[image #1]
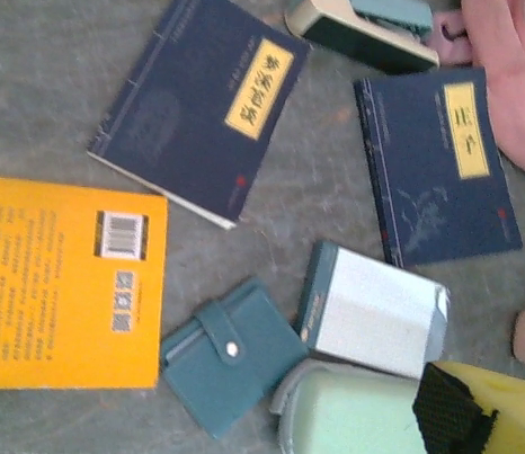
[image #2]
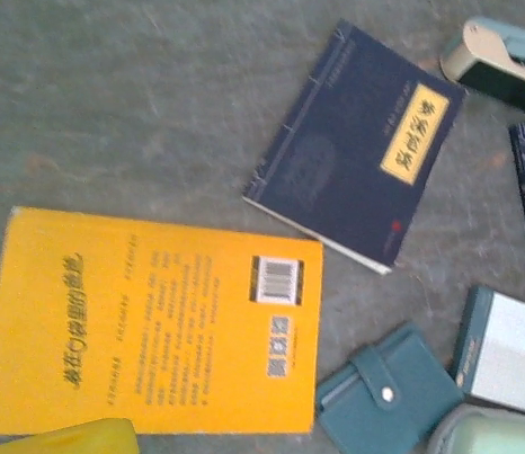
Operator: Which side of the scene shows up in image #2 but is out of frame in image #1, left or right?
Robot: left
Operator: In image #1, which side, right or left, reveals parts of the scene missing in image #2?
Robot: right
